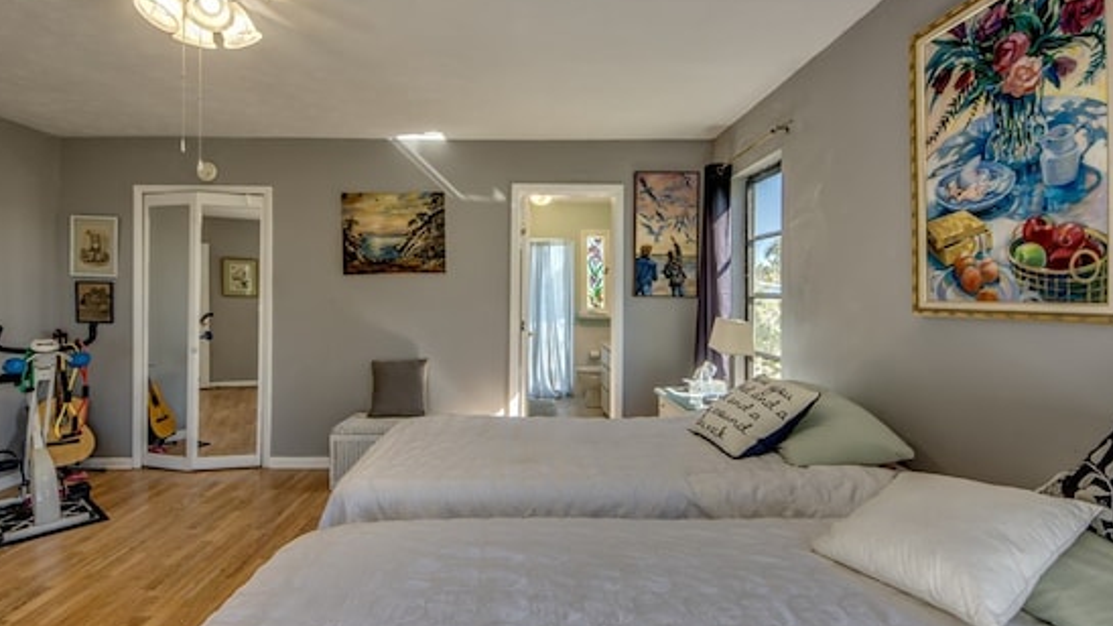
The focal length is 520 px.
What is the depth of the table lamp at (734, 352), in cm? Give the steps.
Endpoints: (732, 318), (732, 386)
True span ~ 42.1 cm
Apparent span = 386 - 318 = 68 px
Distance = focal length * true span / apparent span = 520 * 42.1 / 68 = 321.9 cm
